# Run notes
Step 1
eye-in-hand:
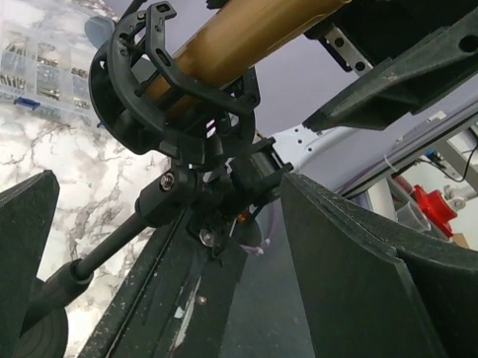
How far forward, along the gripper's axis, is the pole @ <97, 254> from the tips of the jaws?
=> 0.8 inches.
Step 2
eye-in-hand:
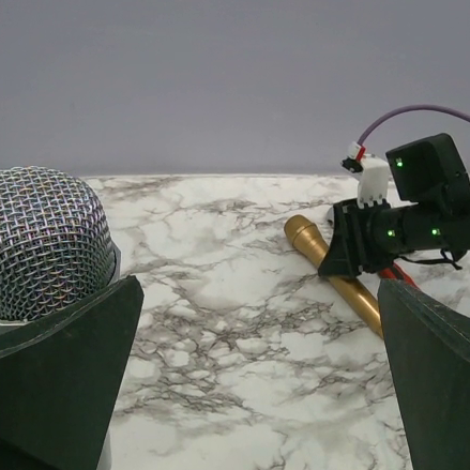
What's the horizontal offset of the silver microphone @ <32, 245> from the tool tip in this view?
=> 2.3 inches to the left.
